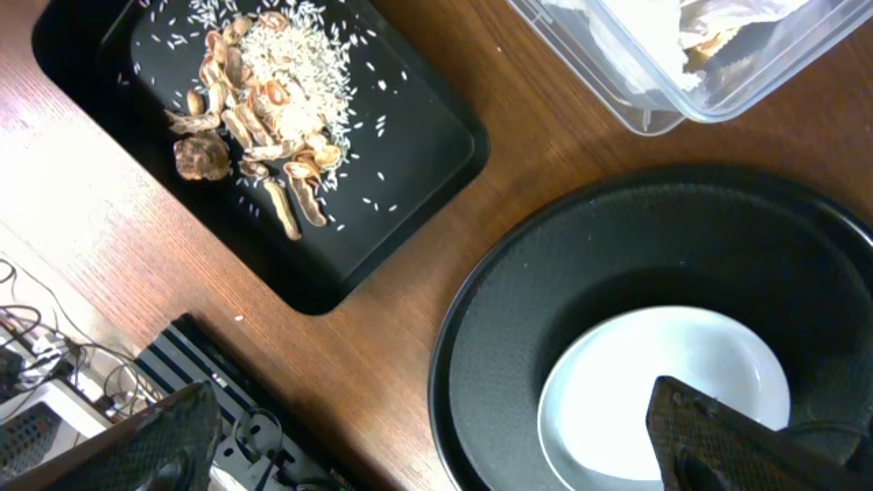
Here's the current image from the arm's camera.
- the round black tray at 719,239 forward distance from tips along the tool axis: 22.1 centimetres.
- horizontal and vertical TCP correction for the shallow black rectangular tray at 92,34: 25.0 centimetres left; 7.1 centimetres up.
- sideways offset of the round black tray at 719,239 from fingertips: 20.5 centimetres right.
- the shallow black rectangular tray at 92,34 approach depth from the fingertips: 28.0 centimetres.
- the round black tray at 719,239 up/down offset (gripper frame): 6.4 centimetres down.
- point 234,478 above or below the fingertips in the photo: Below.
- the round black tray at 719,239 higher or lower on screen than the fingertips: Higher.
